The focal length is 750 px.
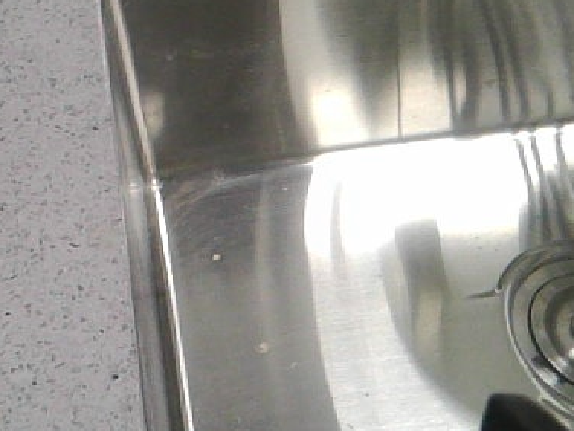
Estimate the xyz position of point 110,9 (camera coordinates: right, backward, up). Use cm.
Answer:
(-8.9, -36.8, 10.4)

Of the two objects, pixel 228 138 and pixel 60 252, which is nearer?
pixel 60 252

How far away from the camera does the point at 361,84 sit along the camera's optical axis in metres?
0.532

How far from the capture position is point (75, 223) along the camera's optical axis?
0.961 feet

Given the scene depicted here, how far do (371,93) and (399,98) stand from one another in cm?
2.1

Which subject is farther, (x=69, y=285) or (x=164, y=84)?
(x=164, y=84)

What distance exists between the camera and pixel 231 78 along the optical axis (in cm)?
49.7

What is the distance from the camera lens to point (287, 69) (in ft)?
1.659

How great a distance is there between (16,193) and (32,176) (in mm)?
10

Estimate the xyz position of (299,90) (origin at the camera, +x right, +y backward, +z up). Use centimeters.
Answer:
(0.9, -52.8, 8.7)

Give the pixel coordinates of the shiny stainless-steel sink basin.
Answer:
(336, 332)

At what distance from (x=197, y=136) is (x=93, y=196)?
0.215 m

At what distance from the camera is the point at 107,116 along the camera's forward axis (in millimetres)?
320

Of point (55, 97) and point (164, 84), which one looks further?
point (164, 84)

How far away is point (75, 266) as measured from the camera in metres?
0.284

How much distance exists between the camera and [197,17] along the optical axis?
1.406 ft

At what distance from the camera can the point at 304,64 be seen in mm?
504
